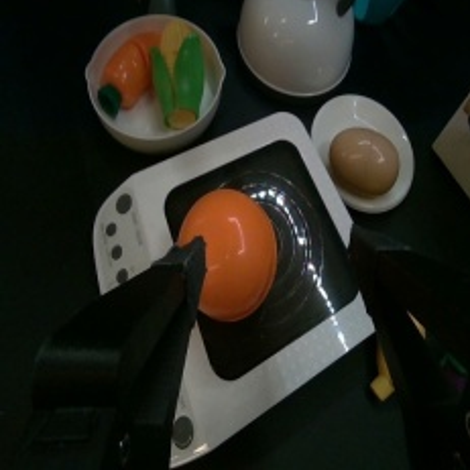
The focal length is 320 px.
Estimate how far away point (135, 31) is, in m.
0.323
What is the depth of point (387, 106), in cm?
35.2
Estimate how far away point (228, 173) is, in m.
0.270
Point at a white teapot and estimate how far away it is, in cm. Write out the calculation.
Location: (302, 23)
Endpoints: (239, 23), (353, 23)
Apparent size = 353 − 239 = 114 px
True size ≈ 12.0 cm
Depth = focal length × true size / apparent size = 320 × 12.0 / 114 = 33.7 cm
